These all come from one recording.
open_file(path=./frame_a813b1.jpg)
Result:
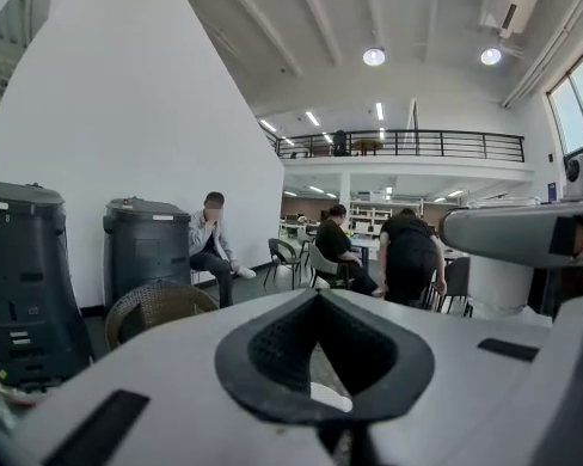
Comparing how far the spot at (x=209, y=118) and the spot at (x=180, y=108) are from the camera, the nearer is the spot at (x=180, y=108).
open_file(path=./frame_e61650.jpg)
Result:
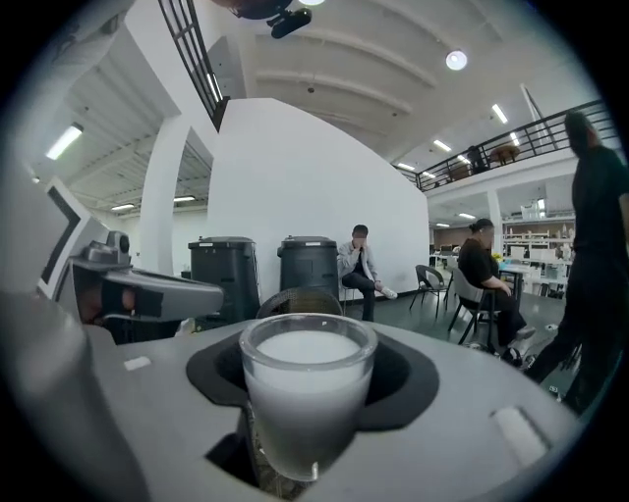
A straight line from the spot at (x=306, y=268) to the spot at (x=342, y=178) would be 4.9ft long.
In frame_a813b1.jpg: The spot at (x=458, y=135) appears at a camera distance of 10.6ft.
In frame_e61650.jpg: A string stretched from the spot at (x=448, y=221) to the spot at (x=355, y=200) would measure 21.1ft.
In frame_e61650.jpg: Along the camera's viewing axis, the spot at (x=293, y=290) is 3.2ft out.
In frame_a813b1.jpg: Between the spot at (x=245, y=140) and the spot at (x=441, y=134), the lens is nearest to the spot at (x=245, y=140).
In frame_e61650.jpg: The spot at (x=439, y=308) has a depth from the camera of 5.7ft.
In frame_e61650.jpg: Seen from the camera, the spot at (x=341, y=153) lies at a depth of 6.6ft.
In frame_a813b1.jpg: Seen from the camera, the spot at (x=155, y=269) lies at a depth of 3.2ft.
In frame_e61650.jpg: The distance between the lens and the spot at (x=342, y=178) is 6.6ft.
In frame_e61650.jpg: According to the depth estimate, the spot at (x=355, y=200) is 6.8ft from the camera.
